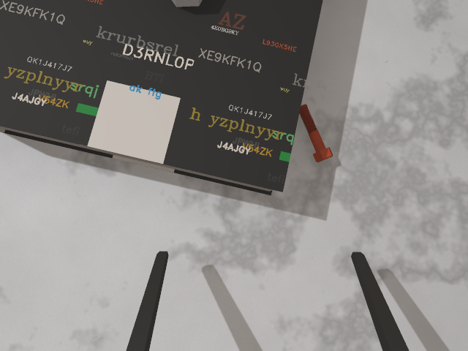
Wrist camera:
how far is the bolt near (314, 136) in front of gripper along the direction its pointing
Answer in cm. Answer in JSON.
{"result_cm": 5.8}
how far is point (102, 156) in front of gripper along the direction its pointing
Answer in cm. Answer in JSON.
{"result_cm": 5.0}
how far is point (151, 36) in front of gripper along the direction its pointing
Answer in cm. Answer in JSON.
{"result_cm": 6.7}
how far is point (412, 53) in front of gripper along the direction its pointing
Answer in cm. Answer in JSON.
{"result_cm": 10.6}
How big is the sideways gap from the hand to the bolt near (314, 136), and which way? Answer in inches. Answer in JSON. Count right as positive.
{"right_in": 1.3}
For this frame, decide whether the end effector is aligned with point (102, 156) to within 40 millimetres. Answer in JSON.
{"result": false}
